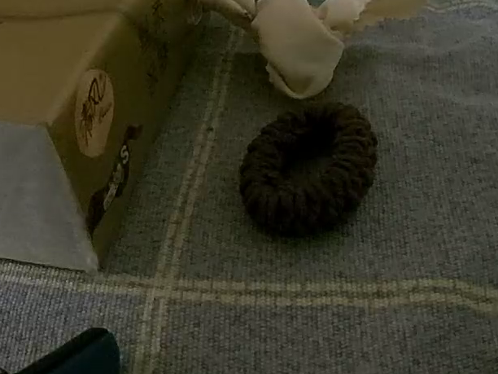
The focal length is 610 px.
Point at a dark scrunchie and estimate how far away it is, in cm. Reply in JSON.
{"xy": [307, 167], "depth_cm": 18.5}
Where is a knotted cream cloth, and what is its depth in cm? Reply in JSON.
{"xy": [299, 38], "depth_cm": 20.2}
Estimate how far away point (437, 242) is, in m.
0.177
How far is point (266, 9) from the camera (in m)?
0.208
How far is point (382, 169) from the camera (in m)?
0.191
